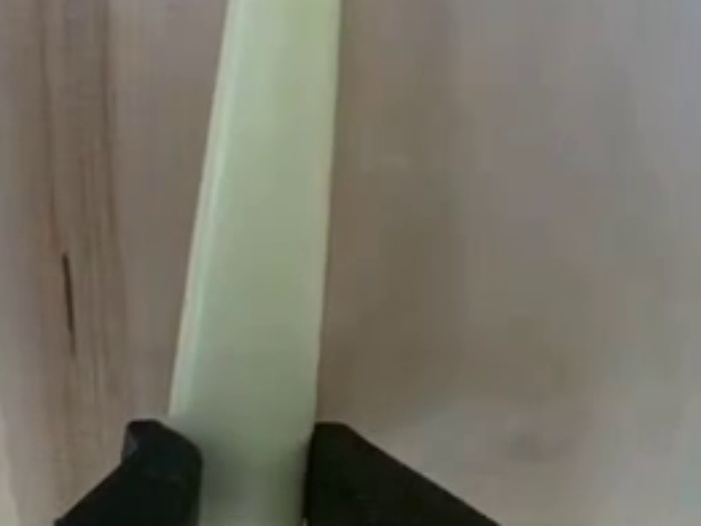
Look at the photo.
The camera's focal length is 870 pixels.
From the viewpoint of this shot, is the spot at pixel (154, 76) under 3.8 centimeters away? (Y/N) N
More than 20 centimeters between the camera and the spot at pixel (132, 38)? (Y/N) N
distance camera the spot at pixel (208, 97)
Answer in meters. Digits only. 0.084
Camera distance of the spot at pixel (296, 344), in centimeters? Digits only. 9.0
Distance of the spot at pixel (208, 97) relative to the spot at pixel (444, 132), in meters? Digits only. 0.022
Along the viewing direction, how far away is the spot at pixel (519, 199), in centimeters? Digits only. 8.8
